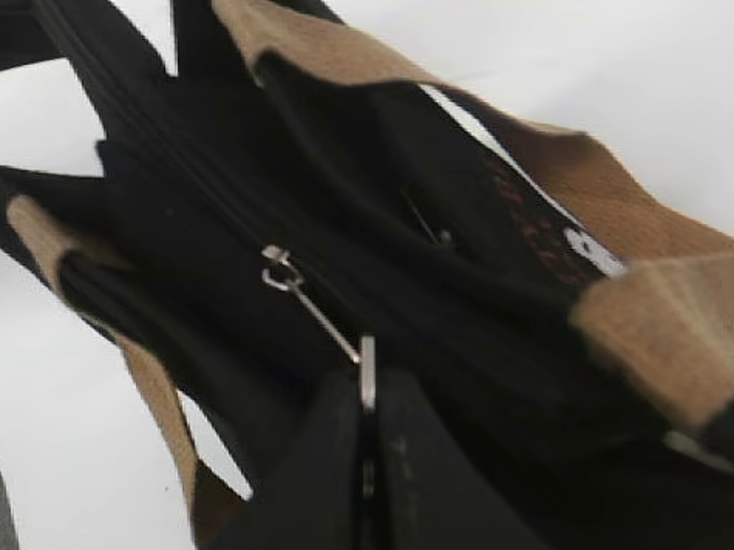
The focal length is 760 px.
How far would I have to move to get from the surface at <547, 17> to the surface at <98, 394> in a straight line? approximately 0.296 meters
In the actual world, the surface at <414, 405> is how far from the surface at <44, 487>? approximately 0.351 meters
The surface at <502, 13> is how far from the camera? approximately 0.372 meters
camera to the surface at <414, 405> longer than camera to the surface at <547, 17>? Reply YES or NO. NO
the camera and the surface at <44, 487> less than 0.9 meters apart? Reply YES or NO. YES
